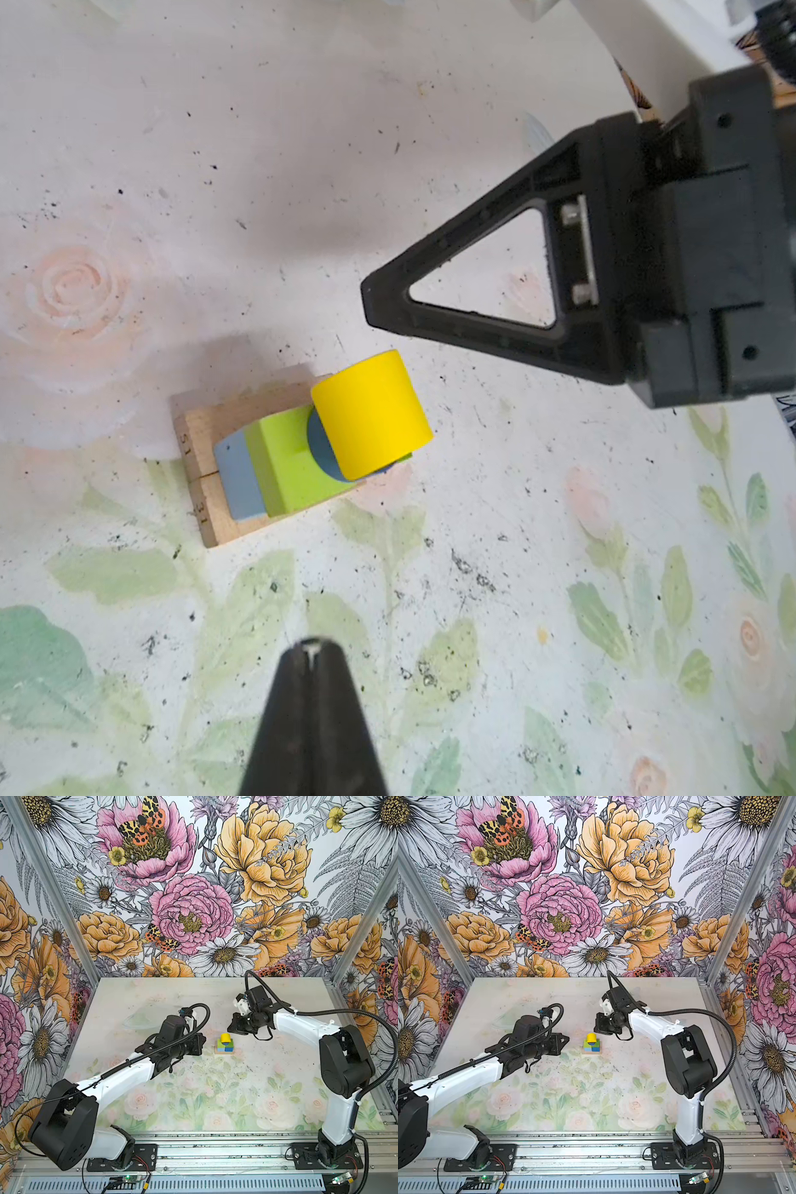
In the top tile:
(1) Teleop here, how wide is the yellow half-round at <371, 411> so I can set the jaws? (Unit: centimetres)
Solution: 3.0 cm
